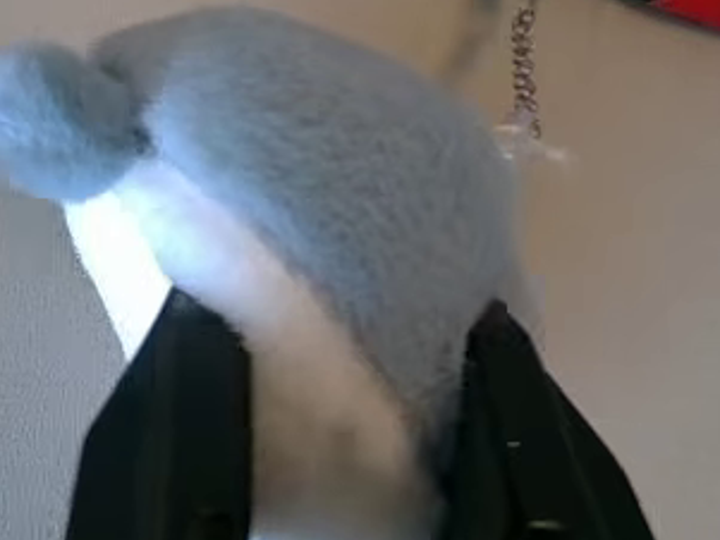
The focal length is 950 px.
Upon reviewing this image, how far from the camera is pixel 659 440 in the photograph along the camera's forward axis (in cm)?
19.8

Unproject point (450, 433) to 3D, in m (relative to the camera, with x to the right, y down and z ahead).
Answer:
(0.010, 0.018, 0.109)

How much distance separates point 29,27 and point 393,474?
0.376 feet

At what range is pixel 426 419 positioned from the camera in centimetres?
10.8

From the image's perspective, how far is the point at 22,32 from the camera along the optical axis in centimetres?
17.1

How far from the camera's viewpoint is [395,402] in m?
0.11

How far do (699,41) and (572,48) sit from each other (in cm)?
3.3

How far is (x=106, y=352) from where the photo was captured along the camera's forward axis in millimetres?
167

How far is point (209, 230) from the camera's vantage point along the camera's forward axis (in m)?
0.11

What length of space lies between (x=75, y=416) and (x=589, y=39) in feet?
0.44

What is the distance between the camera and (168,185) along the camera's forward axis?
11.5cm

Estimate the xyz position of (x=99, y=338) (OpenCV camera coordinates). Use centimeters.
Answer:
(-4.7, 1.2, 16.6)

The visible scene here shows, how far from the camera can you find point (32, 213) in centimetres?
16.5

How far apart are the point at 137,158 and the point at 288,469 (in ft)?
0.14
